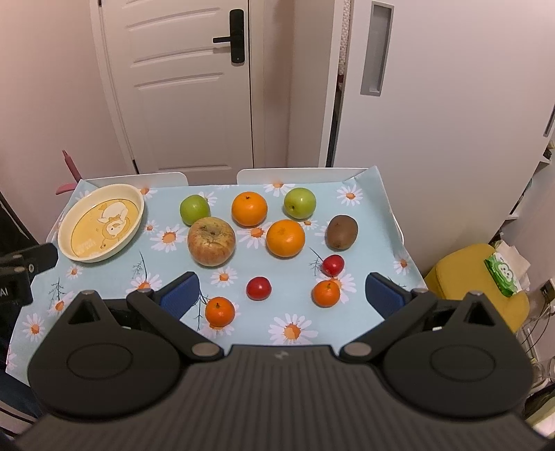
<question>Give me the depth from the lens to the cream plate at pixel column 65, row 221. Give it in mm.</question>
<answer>About 391 millimetres.</answer>
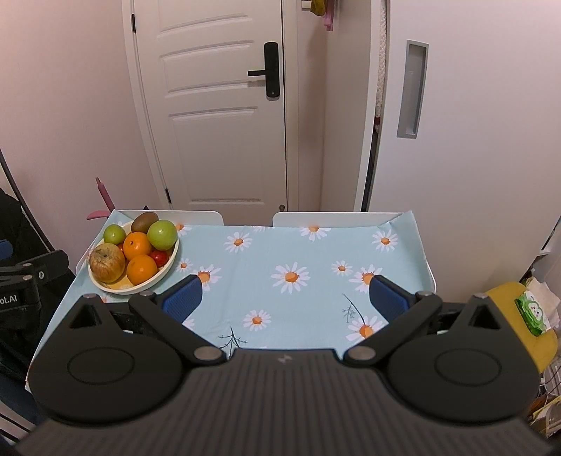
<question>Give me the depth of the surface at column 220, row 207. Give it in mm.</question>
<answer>About 1606 millimetres.</answer>
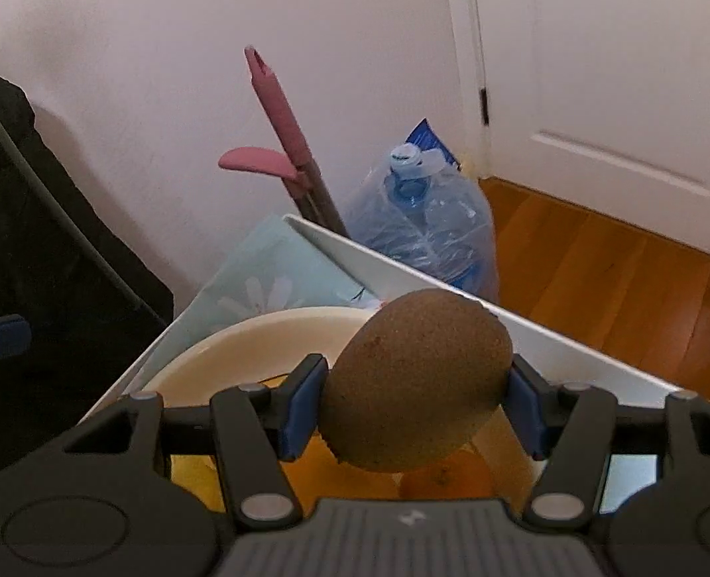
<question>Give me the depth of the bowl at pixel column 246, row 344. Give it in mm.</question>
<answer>About 238 millimetres.</answer>
